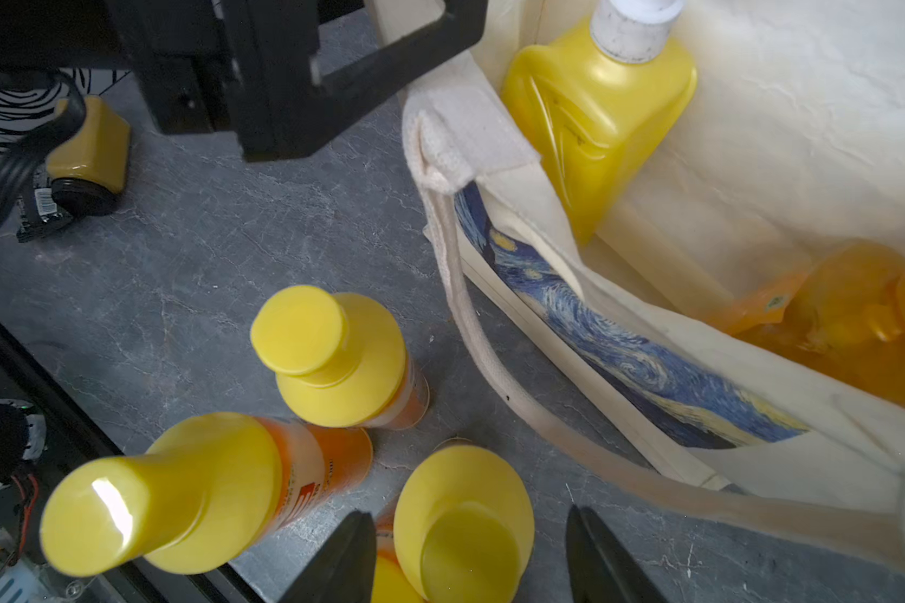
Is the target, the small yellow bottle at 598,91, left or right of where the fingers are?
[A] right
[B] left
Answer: A
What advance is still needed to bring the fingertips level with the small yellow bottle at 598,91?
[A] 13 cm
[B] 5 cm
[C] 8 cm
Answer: A
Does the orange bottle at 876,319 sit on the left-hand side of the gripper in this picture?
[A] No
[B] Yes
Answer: A
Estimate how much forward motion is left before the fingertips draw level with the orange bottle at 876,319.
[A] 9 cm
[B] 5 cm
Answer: A
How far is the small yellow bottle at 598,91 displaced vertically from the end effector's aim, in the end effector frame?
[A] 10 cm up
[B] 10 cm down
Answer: A
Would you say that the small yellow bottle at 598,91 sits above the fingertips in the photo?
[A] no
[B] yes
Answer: B
